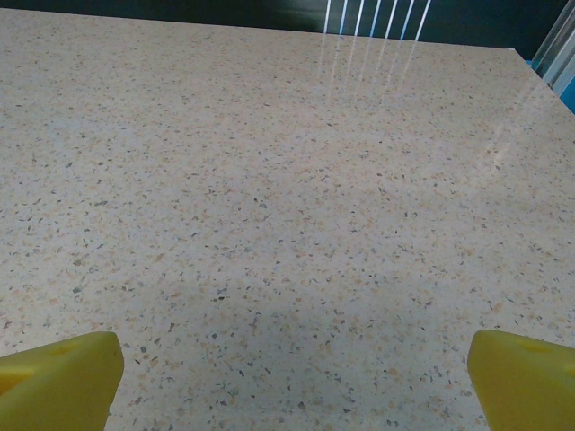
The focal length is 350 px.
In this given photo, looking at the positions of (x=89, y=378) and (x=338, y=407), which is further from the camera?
(x=338, y=407)

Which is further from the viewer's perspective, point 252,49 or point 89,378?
point 252,49

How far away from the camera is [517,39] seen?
1.373 feet

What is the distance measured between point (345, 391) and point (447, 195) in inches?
6.20

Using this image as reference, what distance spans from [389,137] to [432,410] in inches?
7.96

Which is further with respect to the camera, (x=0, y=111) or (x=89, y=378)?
(x=0, y=111)

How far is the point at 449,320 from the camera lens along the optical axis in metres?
0.186

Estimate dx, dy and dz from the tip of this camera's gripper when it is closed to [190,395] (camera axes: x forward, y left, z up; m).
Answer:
(0.060, 0.044, -0.043)

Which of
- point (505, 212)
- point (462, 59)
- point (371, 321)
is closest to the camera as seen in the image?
point (371, 321)

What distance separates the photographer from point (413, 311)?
0.188m

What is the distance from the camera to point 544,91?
14.27 inches

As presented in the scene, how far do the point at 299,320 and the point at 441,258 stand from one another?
9.7 centimetres

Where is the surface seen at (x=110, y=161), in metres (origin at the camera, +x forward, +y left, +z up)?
(0.245, 0.125, 0.041)

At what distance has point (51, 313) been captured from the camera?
172mm

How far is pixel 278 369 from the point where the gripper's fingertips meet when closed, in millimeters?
79

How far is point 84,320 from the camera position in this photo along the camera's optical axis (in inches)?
6.74

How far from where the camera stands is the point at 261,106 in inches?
11.91

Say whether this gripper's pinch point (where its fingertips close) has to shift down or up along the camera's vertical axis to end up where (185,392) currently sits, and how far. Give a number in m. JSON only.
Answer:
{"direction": "down", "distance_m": 0.042}

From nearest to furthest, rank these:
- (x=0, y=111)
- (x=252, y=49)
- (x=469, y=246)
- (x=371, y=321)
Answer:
(x=371, y=321)
(x=469, y=246)
(x=0, y=111)
(x=252, y=49)

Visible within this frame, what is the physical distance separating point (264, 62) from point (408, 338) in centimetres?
29.4

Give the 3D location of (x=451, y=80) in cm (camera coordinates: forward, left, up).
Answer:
(36.1, -16.8, 14.4)

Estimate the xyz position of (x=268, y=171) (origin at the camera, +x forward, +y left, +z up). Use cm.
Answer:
(25.1, 1.5, 3.4)

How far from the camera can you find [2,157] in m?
0.239

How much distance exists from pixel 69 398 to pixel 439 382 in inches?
6.05

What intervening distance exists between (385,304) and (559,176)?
0.645 ft

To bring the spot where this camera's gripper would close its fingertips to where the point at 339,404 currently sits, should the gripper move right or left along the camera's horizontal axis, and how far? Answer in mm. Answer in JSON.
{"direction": "right", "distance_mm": 21}

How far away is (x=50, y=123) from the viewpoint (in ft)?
0.873
